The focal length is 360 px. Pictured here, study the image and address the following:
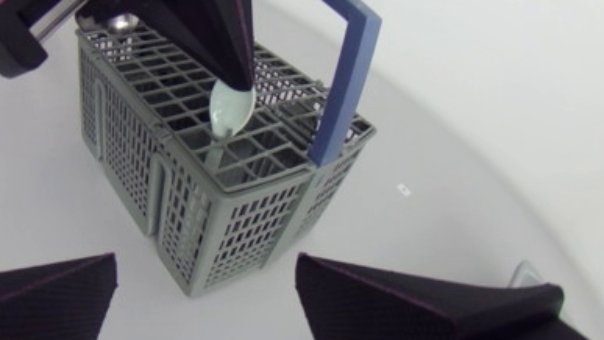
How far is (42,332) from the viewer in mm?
56

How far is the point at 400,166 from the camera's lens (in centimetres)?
47.9

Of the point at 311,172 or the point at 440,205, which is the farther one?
the point at 440,205

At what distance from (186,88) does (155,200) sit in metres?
0.078

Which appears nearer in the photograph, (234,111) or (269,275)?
(234,111)

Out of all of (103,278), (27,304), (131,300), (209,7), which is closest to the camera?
(27,304)

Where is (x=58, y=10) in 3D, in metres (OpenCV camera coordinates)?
(-0.067, -0.048, 0.077)

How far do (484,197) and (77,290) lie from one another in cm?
56.5

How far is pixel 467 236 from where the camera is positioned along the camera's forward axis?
16.63 inches

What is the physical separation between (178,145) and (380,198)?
0.284m

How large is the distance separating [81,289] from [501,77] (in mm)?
669

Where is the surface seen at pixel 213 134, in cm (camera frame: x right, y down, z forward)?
(-4.9, -2.0, 19.1)

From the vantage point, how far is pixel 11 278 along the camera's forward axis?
0.055m

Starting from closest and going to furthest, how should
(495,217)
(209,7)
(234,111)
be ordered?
(209,7) < (234,111) < (495,217)

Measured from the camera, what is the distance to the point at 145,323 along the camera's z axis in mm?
209

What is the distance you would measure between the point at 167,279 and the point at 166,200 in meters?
0.074

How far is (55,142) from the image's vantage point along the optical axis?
289mm

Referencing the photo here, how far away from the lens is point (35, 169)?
257 millimetres

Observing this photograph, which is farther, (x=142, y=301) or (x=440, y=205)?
(x=440, y=205)

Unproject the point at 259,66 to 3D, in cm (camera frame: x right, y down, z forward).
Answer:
(-3.2, -8.4, 27.9)

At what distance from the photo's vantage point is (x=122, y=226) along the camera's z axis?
25.6 centimetres

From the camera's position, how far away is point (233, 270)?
23.9 centimetres

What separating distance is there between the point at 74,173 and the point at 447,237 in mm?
413
